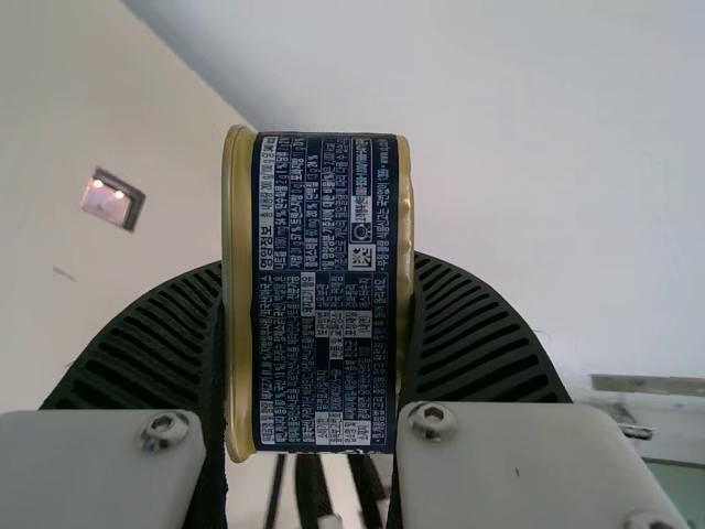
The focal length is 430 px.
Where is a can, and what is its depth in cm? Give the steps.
Position in the image: (320, 204)
Endpoints: (318, 133), (318, 451)
Apparent size = 451 − 133 = 318 px
Real size ≈ 8.0 cm
Depth = focal length × real size ÷ apparent size = 430 × 8.0 ÷ 318 = 10.8 cm
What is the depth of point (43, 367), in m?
0.426
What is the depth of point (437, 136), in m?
0.728
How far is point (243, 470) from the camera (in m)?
0.652
